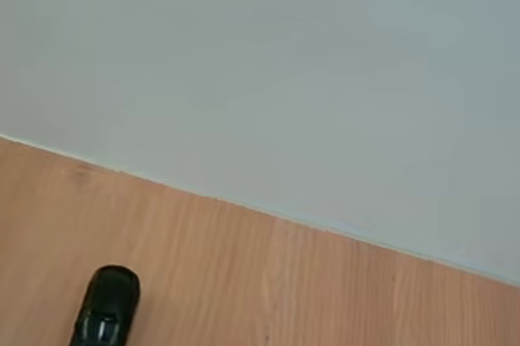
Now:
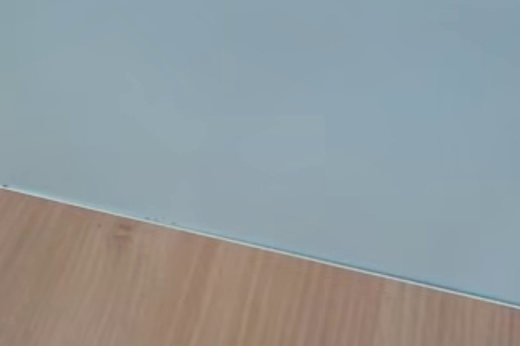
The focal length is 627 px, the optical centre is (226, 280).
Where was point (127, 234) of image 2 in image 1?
[86, 172]
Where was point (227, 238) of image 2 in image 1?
[161, 183]
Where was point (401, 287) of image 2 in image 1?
[286, 223]
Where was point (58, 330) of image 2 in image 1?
[33, 231]
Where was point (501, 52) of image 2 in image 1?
[362, 47]
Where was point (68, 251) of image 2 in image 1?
[37, 179]
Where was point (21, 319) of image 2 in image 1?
[1, 221]
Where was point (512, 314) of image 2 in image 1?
[359, 245]
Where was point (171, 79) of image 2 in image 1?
[151, 46]
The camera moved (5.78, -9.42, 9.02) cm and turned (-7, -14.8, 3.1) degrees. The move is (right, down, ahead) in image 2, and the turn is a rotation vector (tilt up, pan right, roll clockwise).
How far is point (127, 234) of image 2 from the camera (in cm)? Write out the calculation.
In image 1: (86, 172)
Lens distortion: small
Corrected for the turn = (86, 172) rotated by (7, 14.8, -3.1) degrees = (241, 98)
Shift in y = 98 - 234 = -136 px
Pixels from centre = 98 - 280 = -182 px
Depth = (focal length · move down - pixels from centre · move ahead) / shift = (627 · (-9.42) - (-182) · 9.02) / (-136) = (-5906.34 - (-1641.64)) / (-136) = -4264.7 / (-136) = 31.4 cm
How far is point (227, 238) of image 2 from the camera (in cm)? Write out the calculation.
In image 1: (161, 183)
Lens distortion: small
Corrected for the turn = (161, 183) rotated by (7, 14.8, -3.1) degrees = (317, 101)
Shift in y = 101 - 238 = -137 px
Pixels from centre = 101 - 280 = -179 px
Depth = (focal length · move down - pixels from centre · move ahead) / shift = (627 · (-9.42) - (-179) · 9.02) / (-137) = (-5906.34 - (-1614.58)) / (-137) = -4291.76 / (-137) = 31.3 cm
